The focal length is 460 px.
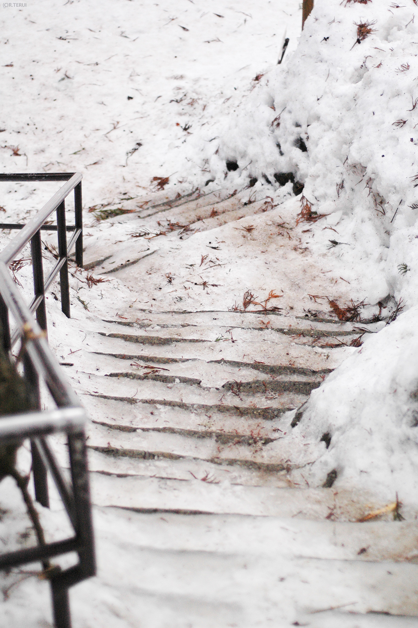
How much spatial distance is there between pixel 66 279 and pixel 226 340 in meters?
1.45

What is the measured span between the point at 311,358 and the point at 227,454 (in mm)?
1179

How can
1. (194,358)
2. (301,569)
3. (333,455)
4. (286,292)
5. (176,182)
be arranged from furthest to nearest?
(176,182), (286,292), (194,358), (333,455), (301,569)

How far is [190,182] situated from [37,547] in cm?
618

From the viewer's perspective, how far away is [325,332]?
382cm

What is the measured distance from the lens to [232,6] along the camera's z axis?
34.7 feet

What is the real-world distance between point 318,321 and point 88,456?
2.25 m

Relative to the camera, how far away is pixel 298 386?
10.7 ft

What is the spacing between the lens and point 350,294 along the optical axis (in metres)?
4.28

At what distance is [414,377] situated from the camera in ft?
7.81

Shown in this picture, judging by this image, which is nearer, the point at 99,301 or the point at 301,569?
the point at 301,569

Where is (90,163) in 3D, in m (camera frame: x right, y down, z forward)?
(-2.01, -2.56, 7.80)

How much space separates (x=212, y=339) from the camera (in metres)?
3.81

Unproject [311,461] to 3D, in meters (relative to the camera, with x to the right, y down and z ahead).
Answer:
(0.57, 0.83, 2.58)

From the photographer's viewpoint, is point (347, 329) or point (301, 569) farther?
point (347, 329)

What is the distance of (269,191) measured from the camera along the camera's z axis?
5.93 metres

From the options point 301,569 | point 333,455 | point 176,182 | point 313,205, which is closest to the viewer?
point 301,569

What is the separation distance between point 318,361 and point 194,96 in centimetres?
667

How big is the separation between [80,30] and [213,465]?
35.1ft

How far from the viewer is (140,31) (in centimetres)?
1009

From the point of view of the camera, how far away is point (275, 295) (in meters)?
4.40

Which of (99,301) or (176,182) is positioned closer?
(99,301)

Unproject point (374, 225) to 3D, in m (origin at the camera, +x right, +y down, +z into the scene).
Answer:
(1.62, -0.87, 4.52)
